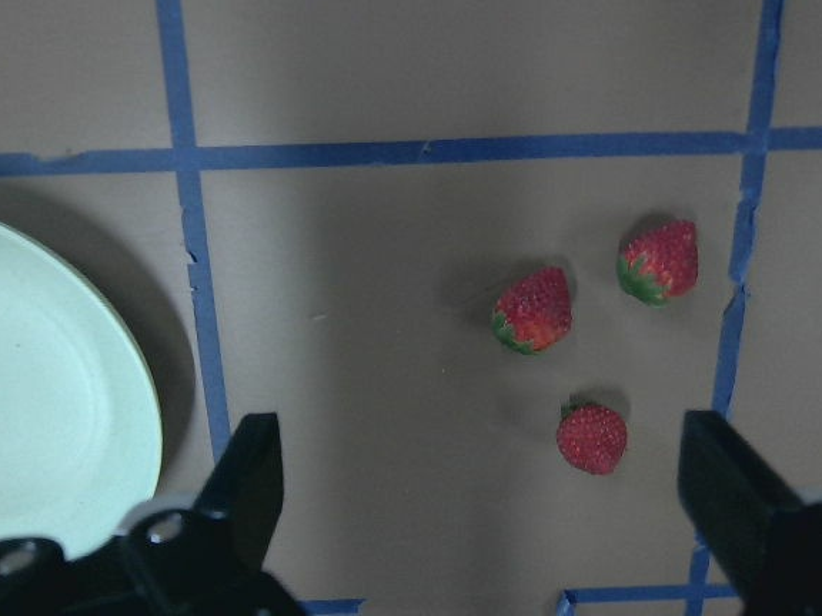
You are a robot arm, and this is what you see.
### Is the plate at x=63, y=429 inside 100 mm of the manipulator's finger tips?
No

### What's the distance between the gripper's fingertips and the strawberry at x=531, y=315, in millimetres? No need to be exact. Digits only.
118

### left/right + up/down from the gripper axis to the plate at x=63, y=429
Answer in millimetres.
left by 182, down by 62

